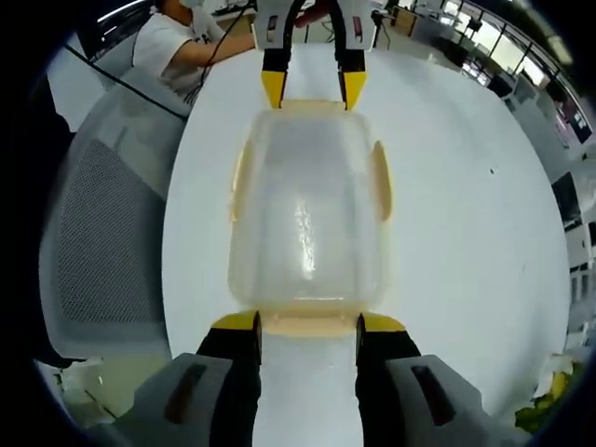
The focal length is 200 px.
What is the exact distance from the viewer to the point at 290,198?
0.206m

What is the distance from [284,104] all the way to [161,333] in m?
0.309

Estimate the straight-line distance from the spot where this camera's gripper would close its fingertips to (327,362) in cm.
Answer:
10.4

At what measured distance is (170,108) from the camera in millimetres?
262

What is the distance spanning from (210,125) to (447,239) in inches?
16.02

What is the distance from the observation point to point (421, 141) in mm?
269

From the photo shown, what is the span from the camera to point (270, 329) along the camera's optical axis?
114 millimetres

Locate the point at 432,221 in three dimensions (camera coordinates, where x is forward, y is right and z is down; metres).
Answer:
(0.225, 0.170, -0.008)

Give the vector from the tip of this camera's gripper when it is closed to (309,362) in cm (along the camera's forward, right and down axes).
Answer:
(4.9, -0.6, 9.1)

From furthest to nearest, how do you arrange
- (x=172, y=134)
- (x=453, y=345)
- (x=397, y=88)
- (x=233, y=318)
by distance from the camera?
(x=397, y=88), (x=172, y=134), (x=453, y=345), (x=233, y=318)

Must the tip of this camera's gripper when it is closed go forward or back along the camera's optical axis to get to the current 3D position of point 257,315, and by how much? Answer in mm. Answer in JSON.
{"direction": "back", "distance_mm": 27}

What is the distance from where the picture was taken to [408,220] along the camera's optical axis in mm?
225

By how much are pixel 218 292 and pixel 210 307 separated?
2.1cm

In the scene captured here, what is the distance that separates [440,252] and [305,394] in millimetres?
238

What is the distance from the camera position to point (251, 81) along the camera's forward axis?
0.319 m

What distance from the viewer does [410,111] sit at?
0.964ft

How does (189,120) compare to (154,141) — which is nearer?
(154,141)

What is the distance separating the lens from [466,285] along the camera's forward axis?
0.197m

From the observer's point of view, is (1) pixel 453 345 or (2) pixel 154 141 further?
(2) pixel 154 141

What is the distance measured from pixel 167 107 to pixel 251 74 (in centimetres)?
19.9

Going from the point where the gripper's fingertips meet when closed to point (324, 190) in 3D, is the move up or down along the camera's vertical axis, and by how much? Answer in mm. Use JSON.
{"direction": "up", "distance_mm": 94}

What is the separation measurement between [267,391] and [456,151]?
47.4 centimetres

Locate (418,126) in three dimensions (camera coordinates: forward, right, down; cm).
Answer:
(28.1, 20.5, -18.3)

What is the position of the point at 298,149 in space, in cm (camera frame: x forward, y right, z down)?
(22.5, -0.8, -9.3)

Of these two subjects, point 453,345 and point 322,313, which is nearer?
point 322,313

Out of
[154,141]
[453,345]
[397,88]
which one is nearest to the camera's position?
[453,345]

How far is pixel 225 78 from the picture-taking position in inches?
13.00
